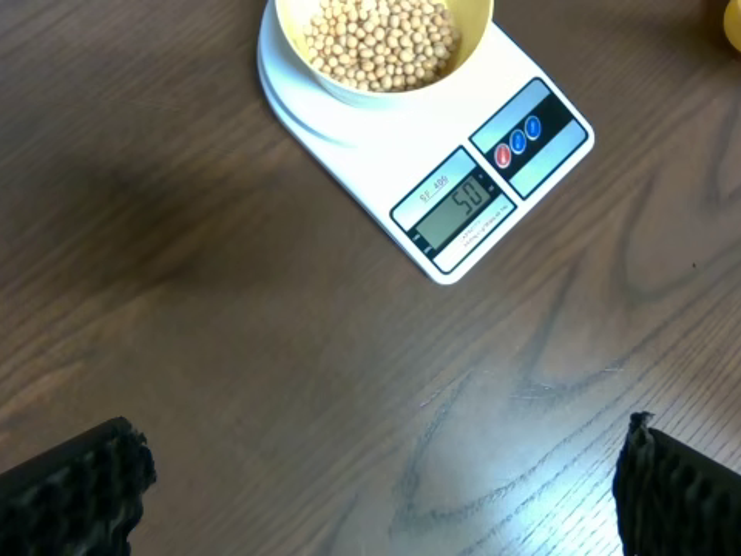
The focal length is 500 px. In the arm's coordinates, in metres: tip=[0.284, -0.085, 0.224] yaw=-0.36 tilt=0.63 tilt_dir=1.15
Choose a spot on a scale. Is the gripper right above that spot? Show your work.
Scale: pixel (450, 164)
Going straight down, the gripper lands at: (370, 392)
Gap right in the picture: about 0.050 m
Gap up in the picture: about 0.146 m
Picture right, in the arm's axes = (cos(yaw), sin(yaw)) = (cos(-0.36), sin(-0.36)) = (0.936, -0.352)
Picture up, in the arm's axes = (-sin(yaw), cos(yaw)) = (0.352, 0.936)
Move = gap right * picture right + gap up * picture up = 0.050 * (0.936, -0.352) + 0.146 * (0.352, 0.936) = (0.098, 0.119) m
New position = tip + move = (0.284, -0.085) + (0.098, 0.119) = (0.382, 0.034) m
Length of the move = sqrt(0.098^2 + 0.119^2) = 0.154 m
Lined up (within 0.02 m)? 0.154 >= 0.02, so no
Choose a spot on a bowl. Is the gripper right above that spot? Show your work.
Bowl: pixel (363, 101)
Going straight down, the gripper lands at: (370, 392)
Gap right in the picture: about -0.007 m
Gap up in the picture: about 0.162 m
Picture right, in the arm's axes = (cos(yaw), sin(yaw)) = (cos(-0.36), sin(-0.36)) = (0.936, -0.352)
Picture up, in the arm's axes = (-sin(yaw), cos(yaw)) = (0.352, 0.936)
Move = gap right * picture right + gap up * picture up = -0.007 * (0.936, -0.352) + 0.162 * (0.352, 0.936) = (0.050, 0.154) m
New position = tip + move = (0.284, -0.085) + (0.050, 0.154) = (0.334, 0.069) m
Length of the move = sqrt(0.050^2 + 0.154^2) = 0.162 m
Lined up (within 0.02 m)? 0.162 >= 0.02, so no
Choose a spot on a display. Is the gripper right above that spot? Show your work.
Display: pixel (466, 200)
Going straight down, the gripper lands at: (370, 392)
Gap right in the picture: about 0.061 m
Gap up in the picture: about 0.124 m
Picture right, in the arm's axes = (cos(yaw), sin(yaw)) = (cos(-0.36), sin(-0.36)) = (0.936, -0.352)
Picture up, in the arm's axes = (-sin(yaw), cos(yaw)) = (0.352, 0.936)
Move = gap right * picture right + gap up * picture up = 0.061 * (0.936, -0.352) + 0.124 * (0.352, 0.936) = (0.101, 0.095) m
New position = tip + move = (0.284, -0.085) + (0.101, 0.095) = (0.385, 0.010) m
Length of the move = sqrt(0.101^2 + 0.095^2) = 0.139 m
Lined up (within 0.02 m)? 0.139 >= 0.02, so no
